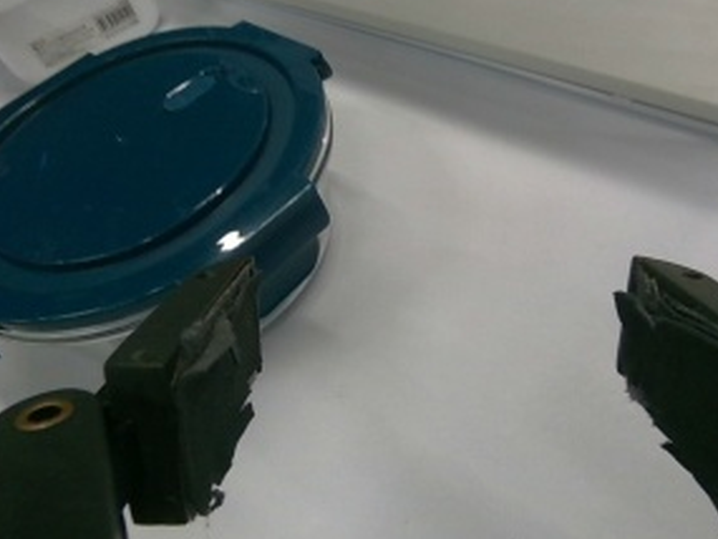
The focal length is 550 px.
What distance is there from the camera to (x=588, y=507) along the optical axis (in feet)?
0.529

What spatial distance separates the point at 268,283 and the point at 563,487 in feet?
0.366

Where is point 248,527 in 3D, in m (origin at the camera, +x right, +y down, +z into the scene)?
(-0.036, 0.084, 0.181)

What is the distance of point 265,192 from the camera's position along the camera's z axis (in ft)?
0.551

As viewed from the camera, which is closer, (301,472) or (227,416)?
(227,416)

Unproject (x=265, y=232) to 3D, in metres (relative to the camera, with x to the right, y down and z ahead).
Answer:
(-0.027, -0.011, 0.164)

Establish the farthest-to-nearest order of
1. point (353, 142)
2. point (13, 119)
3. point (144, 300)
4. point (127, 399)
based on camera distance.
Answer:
point (353, 142)
point (13, 119)
point (144, 300)
point (127, 399)

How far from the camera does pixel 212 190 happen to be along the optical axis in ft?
0.566

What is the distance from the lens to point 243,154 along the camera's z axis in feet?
0.589

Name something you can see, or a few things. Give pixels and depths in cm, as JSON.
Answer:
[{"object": "white plastic tub", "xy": [51, 3], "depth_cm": 33.7}]

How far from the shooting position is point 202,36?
232mm

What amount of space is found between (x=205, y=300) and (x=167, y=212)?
94mm

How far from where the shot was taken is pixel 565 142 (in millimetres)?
248

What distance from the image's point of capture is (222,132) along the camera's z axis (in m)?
0.189

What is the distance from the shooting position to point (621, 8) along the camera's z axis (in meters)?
0.273

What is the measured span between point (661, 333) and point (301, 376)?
0.478ft

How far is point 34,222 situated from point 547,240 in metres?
0.186

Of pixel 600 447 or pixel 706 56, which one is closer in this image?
pixel 600 447
